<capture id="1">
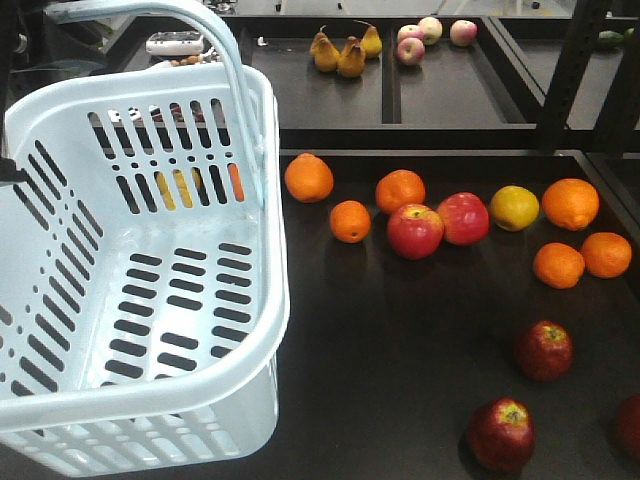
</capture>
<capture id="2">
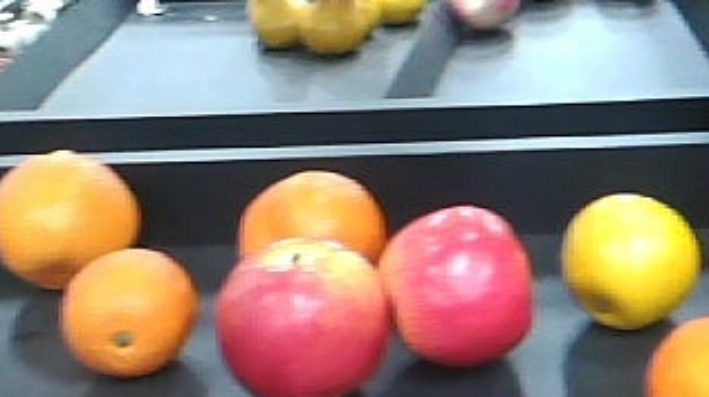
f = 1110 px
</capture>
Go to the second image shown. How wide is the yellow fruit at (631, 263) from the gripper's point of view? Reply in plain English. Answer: The real width of the yellow fruit at (631, 263) is roughly 8.1 cm.
